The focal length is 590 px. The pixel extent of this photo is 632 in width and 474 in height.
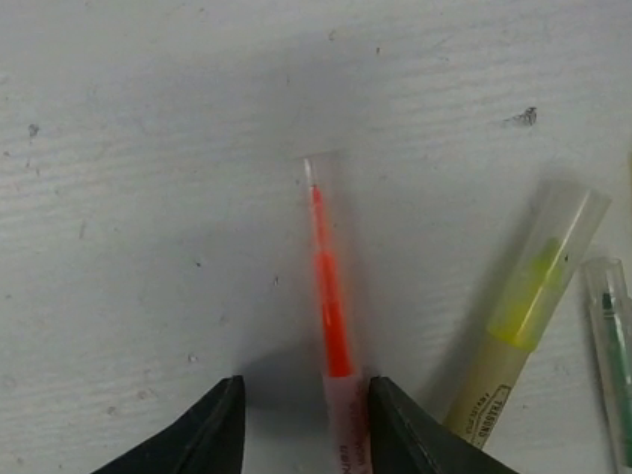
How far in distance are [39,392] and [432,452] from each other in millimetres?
110

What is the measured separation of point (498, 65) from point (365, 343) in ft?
0.24

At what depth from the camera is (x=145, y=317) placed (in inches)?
5.77

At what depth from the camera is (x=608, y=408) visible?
146mm

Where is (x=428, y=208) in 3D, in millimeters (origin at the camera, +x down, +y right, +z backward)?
(-7, 27, -141)

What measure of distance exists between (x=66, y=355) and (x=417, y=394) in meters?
0.09

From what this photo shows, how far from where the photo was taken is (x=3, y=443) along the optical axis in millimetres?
153

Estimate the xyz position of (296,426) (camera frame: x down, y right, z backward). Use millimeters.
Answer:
(50, -5, -151)

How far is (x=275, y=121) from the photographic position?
138 millimetres

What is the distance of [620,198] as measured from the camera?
0.14 m

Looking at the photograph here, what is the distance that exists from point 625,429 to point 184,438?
11.2 cm

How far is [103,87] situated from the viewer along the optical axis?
13.7 cm

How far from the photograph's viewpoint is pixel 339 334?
0.14m

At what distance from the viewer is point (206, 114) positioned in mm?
138

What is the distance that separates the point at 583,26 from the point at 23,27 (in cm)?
12.5

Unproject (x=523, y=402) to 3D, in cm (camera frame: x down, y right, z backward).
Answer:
(4.3, 5.4, -14.9)

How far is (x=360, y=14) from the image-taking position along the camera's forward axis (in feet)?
0.44

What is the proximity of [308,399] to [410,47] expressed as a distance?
89mm
